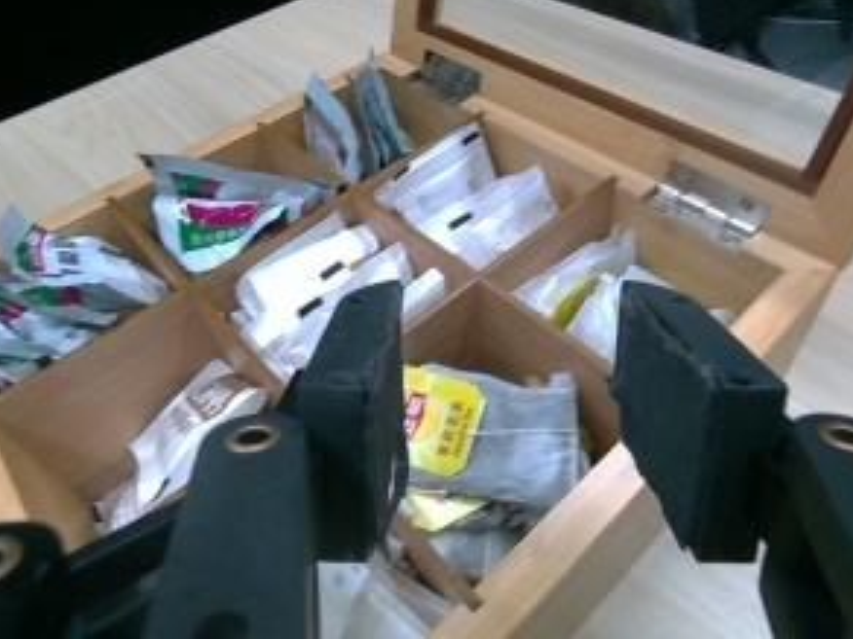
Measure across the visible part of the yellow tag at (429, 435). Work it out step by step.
Actual size ≈ 2.8 cm
Endpoints: (420, 469), (447, 377)
Size in the image = √((447 − 420)² + (469 − 377)²) = 96 px
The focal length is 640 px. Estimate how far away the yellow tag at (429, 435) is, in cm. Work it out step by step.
Depth = focal length × actual size ÷ size in the image = 640 × 2.8 ÷ 96 = 18.7 cm
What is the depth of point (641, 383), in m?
0.084
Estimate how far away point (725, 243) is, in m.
0.212
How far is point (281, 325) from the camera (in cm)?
21.1
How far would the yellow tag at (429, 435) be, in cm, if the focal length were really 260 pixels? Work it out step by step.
Depth = focal length × actual size ÷ size in the image = 260 × 2.8 ÷ 96 = 7.6 cm
